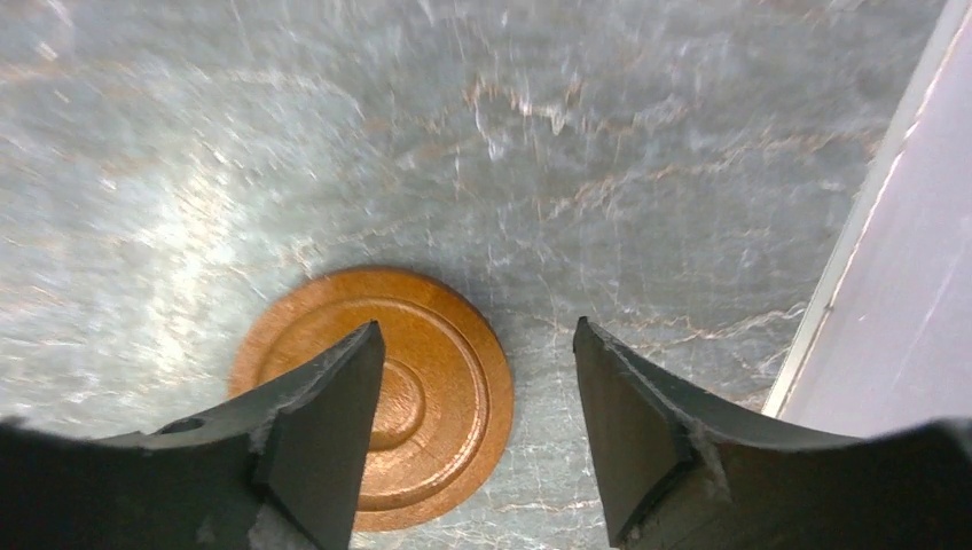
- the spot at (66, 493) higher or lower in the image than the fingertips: lower
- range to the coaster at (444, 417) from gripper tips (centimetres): 7
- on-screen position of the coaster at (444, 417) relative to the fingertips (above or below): below
